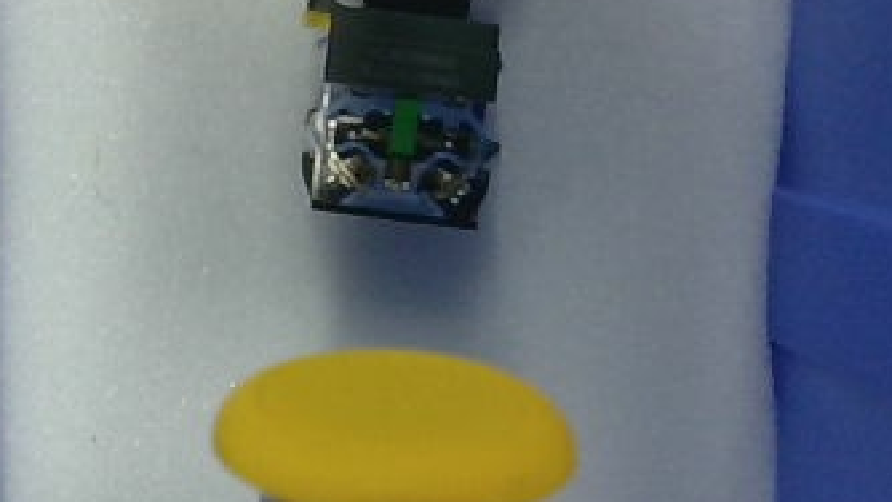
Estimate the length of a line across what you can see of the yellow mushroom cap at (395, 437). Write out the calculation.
True span ≈ 4.1 cm
Edge pixels: (214, 429), (575, 446)
Span in the image = √((575 − 214)² + (446 − 429)²) = 361 px
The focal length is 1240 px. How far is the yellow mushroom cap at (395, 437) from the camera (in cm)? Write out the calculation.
Depth = focal length × true span / span in the image = 1240 × 4.1 / 361 = 14.1 cm
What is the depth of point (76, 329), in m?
0.270
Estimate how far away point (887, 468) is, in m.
0.211
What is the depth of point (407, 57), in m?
0.231
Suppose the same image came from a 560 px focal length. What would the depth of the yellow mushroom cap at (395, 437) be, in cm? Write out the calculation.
Depth = focal length × true span / span in the image = 560 × 4.1 / 361 = 6.4 cm
